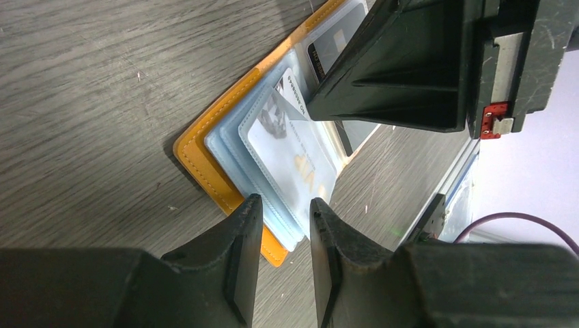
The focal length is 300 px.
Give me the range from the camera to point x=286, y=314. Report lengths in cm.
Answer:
21.2
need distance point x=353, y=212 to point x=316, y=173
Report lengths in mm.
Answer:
88
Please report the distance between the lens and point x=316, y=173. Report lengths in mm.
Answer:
182
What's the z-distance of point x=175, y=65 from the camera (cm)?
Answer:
11.7
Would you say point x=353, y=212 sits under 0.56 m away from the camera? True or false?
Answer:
true
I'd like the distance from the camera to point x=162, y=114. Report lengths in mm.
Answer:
118
